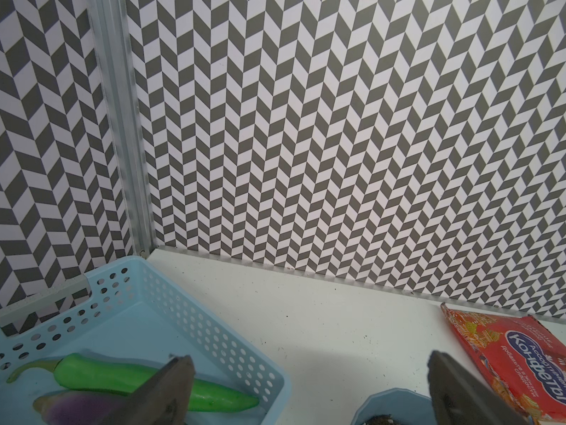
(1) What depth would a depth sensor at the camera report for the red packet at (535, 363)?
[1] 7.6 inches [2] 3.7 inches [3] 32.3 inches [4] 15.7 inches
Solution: 4
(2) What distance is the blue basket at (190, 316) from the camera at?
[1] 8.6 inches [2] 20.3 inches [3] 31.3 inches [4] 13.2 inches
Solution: 4
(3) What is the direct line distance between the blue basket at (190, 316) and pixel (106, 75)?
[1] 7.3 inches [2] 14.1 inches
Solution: 2
